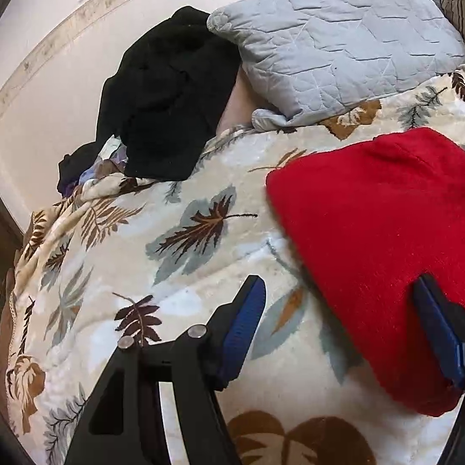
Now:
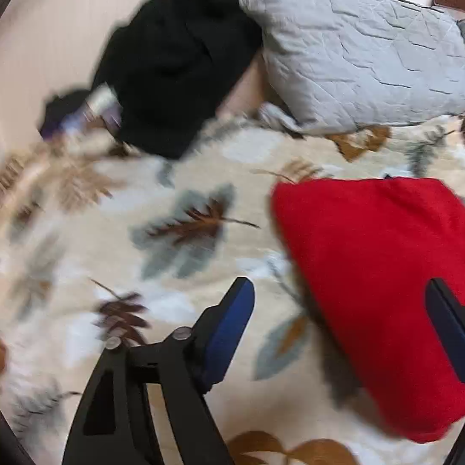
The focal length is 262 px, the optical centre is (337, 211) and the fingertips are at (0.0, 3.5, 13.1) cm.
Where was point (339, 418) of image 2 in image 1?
[342, 392]
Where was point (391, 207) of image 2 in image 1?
[376, 164]
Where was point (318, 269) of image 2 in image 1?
[311, 240]
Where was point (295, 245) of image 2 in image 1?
[288, 222]
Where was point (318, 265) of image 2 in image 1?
[311, 235]
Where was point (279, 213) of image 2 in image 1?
[272, 198]
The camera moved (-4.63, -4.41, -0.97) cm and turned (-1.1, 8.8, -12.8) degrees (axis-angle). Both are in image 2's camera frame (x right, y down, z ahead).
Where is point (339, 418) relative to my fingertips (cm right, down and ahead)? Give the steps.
Same point in image 1: (342, 392)
Lens distortion: too large to triangulate
Depth by eye ≈ 15.1 cm
Right of the camera ≈ 0.2 cm
Down from the camera ≈ 15.6 cm
From the fingertips = (right, down, depth) − fingertips = (0.2, 15.6, 15.1) − (0.0, 3.5, 13.1) = (0.2, 12.1, 2.0) cm
Between the fingers? no
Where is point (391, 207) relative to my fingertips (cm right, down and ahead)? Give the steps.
Same point in image 1: (376, 164)
Lens distortion: small
Without the rotation = (376, 164) rotated by (1.1, -8.8, 12.8) degrees = (346, 165)
Parallax in x = 346 − 391 = -45 px
Pixels from centre = 346 − 337 = 9 px
Depth = (focal length × move right − pixels from centre × move ahead) / parallax = (262 × (-4.63) − 9 × (-0.97)) / (-45) = (-1213.06 − (-8.73)) / (-45) = -1204.33 / (-45) = 26.8 cm
Right of the camera ≈ 5.7 cm
Down from the camera ≈ -0.4 cm
From the fingertips = (right, down, depth) − fingertips = (5.7, -0.4, 26.8) − (0.0, 3.5, 13.1) = (5.7, -3.9, 13.7) cm
Between the fingers? no
